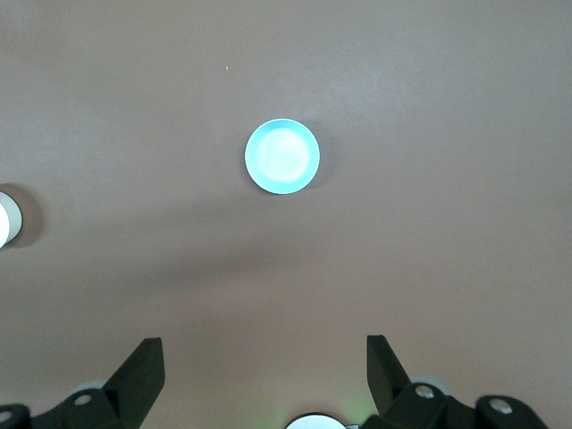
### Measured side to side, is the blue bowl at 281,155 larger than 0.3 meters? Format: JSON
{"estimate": false}

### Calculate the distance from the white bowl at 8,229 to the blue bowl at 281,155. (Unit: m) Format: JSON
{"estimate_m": 0.487}

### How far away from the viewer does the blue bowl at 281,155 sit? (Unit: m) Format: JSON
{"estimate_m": 0.586}

